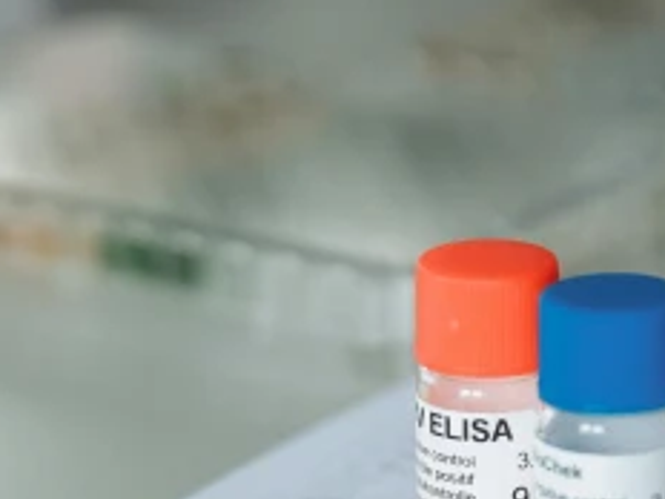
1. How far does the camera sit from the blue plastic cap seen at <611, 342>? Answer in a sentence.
The blue plastic cap seen at <611, 342> appears at a camera distance of 0.492 meters.
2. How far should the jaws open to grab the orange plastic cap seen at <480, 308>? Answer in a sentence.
The span of the orange plastic cap seen at <480, 308> from edge to edge is 0.016 meters.
